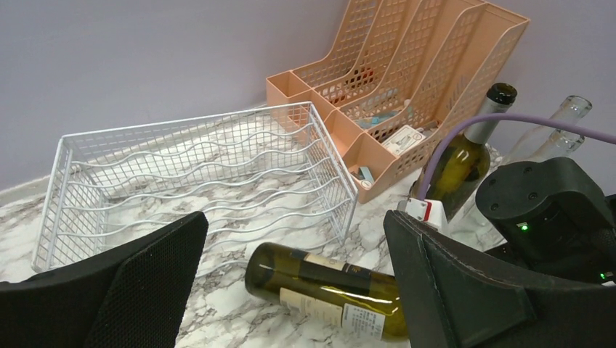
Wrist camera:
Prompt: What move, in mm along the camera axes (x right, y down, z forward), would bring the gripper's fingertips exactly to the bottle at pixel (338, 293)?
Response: (39, 111, 205)

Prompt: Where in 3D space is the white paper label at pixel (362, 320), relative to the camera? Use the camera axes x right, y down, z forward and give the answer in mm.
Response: (57, 157, 344)

